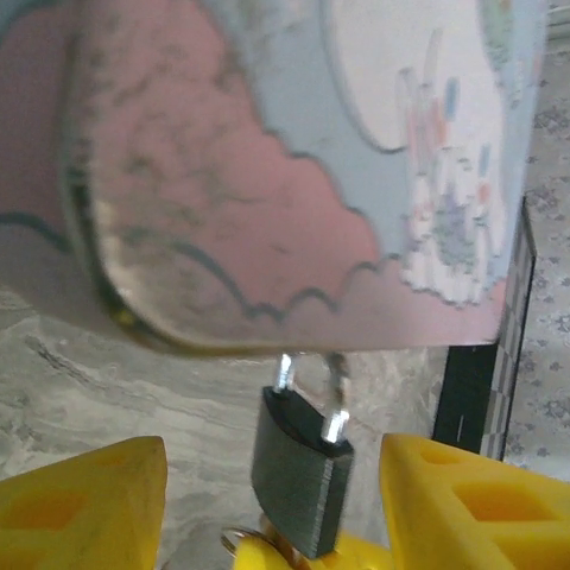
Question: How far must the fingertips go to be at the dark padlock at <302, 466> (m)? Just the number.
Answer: 0.013

